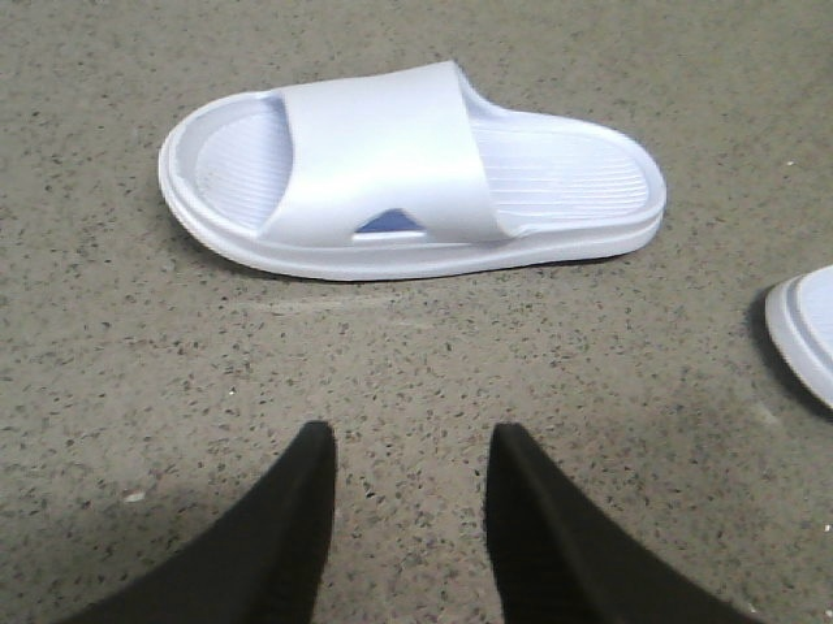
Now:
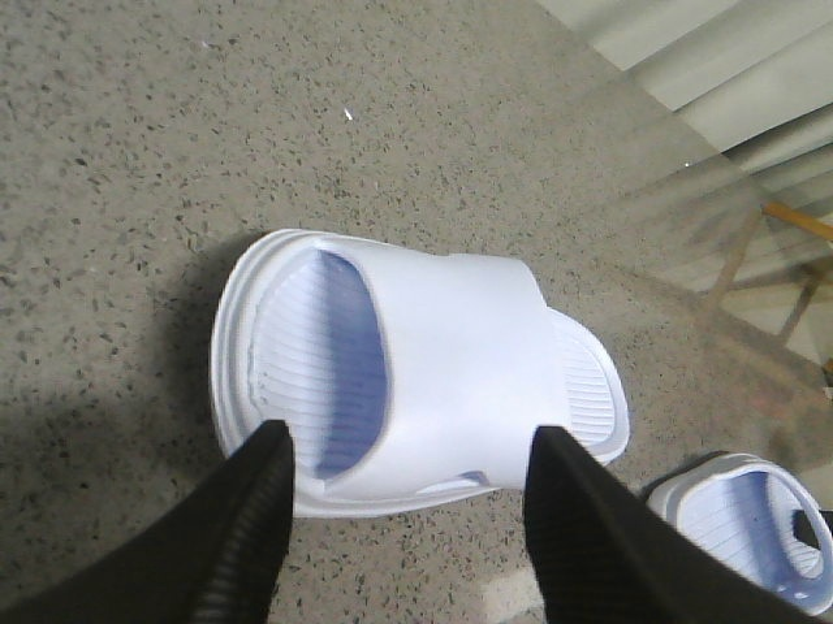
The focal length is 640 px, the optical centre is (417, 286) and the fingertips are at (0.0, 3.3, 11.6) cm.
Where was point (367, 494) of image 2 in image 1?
[300, 237]
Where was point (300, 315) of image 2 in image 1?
[253, 145]
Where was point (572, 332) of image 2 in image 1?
[582, 132]
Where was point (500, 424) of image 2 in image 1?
[406, 175]
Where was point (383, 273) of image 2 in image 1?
[297, 94]
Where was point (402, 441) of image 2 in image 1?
[308, 187]
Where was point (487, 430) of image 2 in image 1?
[394, 175]
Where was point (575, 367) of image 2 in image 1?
[587, 158]
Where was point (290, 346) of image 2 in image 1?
[243, 164]
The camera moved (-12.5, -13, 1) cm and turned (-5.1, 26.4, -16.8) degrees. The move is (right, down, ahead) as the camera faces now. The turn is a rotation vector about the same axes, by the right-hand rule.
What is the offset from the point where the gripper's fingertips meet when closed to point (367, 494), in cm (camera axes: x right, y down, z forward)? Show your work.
Same point in image 1: (300, 237)
Lens distortion: small
With the camera's turn undone = (300, 237) rotated by (5.1, -26.4, 16.8) degrees = (-25, 72)
Disparity in y = 72 − 494 = -422 px
Pixels from centre = 72 − 286 = -214 px
Depth = (focal length × move down − pixels from centre × move ahead) / disparity = (640 × (-13) − (-214) × 1) / (-422) = (-8320 − (-214)) / (-422) = -8106 / (-422) = 19.2 cm
Right of the camera = (x − centre x) × depth / focal length = (367 − 417) × 19.2 / 640 = -1.5 cm
Down from the camera = (y − centre y) × depth / focal length = (494 − 286) × 19.2 / 640 = 6.2 cm
Offset = (right, down, depth) − fingertips = (-1.5, 6.2, 19.2) − (0.0, 3.3, 11.6) = (-1.5, 2.9, 7.6) cm
If I closed now, would that point be between the fingertips? no
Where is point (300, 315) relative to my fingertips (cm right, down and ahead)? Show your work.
Same point in image 1: (253, 145)
Lens distortion: small
With the camera's turn undone = (253, 145) rotated by (5.1, -26.4, 16.8) degrees = (-62, -67)
Disparity in y = -67 − 315 = -382 px
Pixels from centre = -67 − 286 = -353 px
Depth = (focal length × move down − pixels from centre × move ahead) / disparity = (640 × (-13) − (-353) × 1) / (-382) = (-8320 − (-353)) / (-382) = -7967 / (-382) = 20.9 cm
Right of the camera = (x − centre x) × depth / focal length = (300 − 417) × 20.9 / 640 = -3.8 cm
Down from the camera = (y − centre y) × depth / focal length = (315 − 286) × 20.9 / 640 = 0.9 cm
Offset = (right, down, depth) − fingertips = (-3.8, 0.9, 20.9) − (0.0, 3.3, 11.6) = (-3.8, -2.4, 9.3) cm
If I closed now, would that point be between the fingertips? no
